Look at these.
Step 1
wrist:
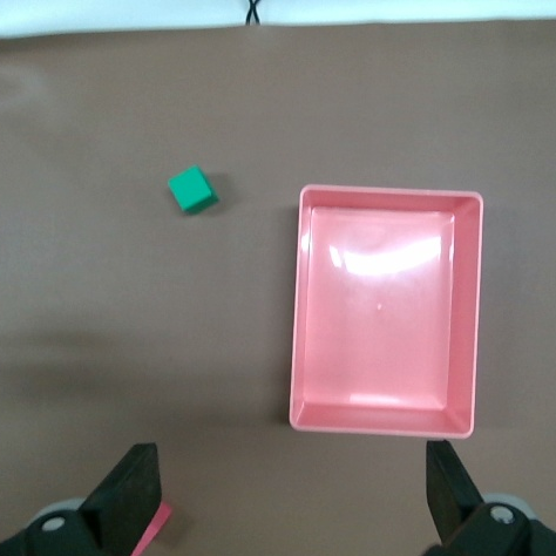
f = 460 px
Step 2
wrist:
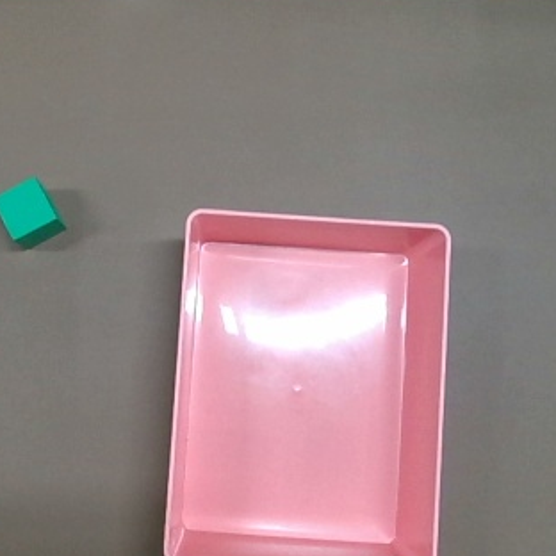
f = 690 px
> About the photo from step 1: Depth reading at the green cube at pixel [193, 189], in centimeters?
Around 65cm.
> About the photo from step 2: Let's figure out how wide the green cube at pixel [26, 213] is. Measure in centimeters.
Around 5cm.
